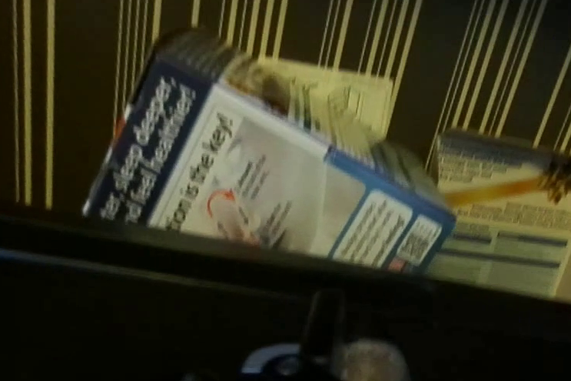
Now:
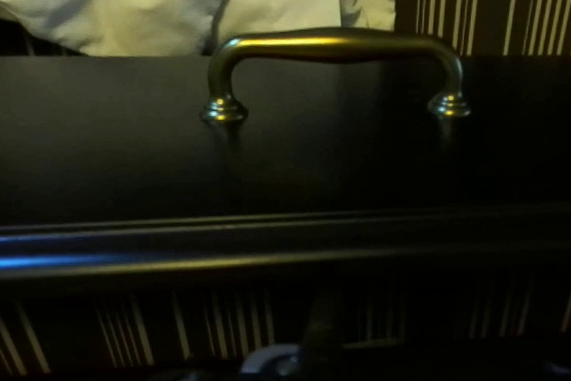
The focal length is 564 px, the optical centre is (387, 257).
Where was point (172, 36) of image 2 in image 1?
hidden
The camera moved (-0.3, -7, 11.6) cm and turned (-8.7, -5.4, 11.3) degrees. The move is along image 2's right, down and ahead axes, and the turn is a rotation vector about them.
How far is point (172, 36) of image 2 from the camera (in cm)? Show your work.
Same point in image 1: hidden, so can't triangulate
Depth ≈ 39.7 cm
